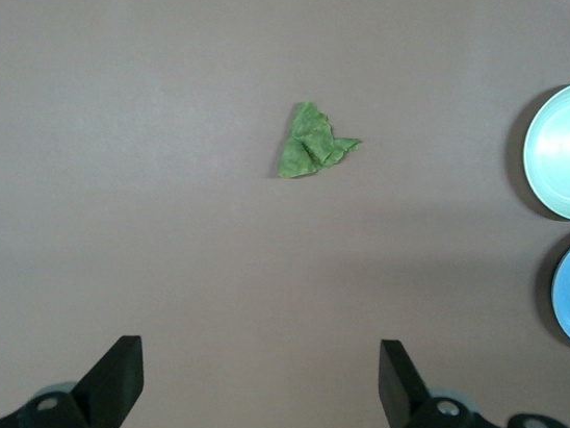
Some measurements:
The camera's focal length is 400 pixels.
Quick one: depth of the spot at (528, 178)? 56.3 centimetres
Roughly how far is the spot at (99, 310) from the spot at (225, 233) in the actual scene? 23.2 centimetres
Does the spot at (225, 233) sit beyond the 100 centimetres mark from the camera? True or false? false
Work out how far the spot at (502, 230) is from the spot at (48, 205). 68.4 centimetres
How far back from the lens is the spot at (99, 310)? 62.5 centimetres
